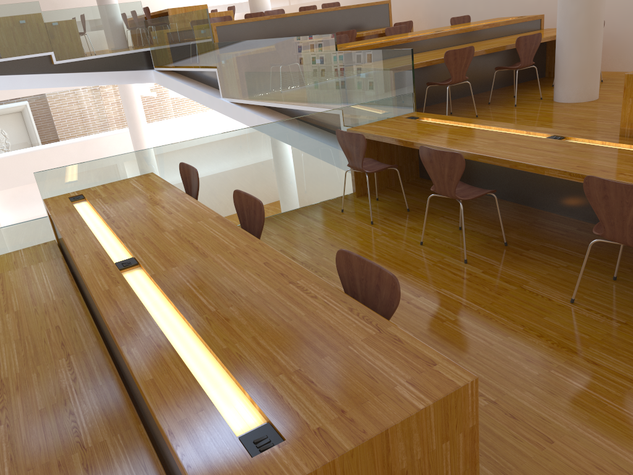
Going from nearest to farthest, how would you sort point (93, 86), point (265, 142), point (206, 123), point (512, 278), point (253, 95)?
1. point (512, 278)
2. point (265, 142)
3. point (253, 95)
4. point (93, 86)
5. point (206, 123)

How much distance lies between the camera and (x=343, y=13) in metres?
8.71

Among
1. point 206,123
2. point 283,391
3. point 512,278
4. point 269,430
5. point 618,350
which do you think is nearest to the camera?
point 269,430

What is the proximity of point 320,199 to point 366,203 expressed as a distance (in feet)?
1.38

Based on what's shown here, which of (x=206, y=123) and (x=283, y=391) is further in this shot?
(x=206, y=123)

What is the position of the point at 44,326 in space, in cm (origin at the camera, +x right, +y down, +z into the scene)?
(-134, 44, 269)

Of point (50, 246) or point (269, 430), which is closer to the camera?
point (269, 430)

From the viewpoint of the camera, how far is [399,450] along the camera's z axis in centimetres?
137

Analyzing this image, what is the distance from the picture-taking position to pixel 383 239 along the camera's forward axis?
3899 mm

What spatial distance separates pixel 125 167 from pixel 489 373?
9.48 feet

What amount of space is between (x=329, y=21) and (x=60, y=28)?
4.40 metres

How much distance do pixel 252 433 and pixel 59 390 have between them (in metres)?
1.18

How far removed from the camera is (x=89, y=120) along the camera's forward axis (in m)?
13.9

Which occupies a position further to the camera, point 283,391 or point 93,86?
point 93,86

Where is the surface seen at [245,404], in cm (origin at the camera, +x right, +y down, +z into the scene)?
(-19, 46, 150)

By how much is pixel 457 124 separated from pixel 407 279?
5.49 feet

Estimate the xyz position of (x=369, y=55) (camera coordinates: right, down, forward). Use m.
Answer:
(0.51, -1.74, 5.24)

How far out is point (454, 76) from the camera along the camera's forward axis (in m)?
5.26

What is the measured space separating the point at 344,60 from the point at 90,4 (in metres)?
10.1

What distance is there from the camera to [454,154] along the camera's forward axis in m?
3.20

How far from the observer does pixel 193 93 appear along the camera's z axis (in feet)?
28.8

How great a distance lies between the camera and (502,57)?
680 centimetres

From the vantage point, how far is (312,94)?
6.20 meters
